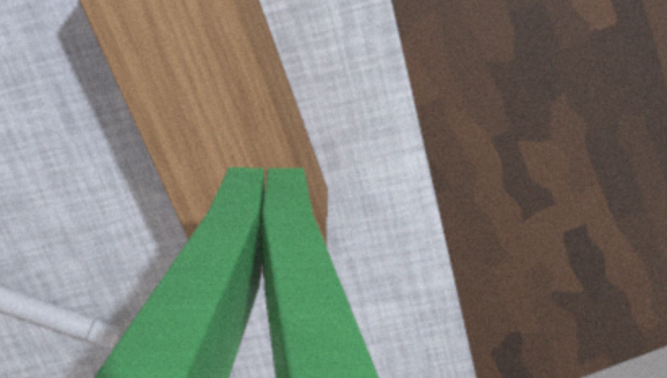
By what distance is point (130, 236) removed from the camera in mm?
297

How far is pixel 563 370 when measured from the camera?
1.069 feet

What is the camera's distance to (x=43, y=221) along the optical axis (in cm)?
29.5

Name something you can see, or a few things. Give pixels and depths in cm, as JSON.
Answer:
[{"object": "block", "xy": [197, 64], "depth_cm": 21.8}]

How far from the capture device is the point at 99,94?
0.27 metres
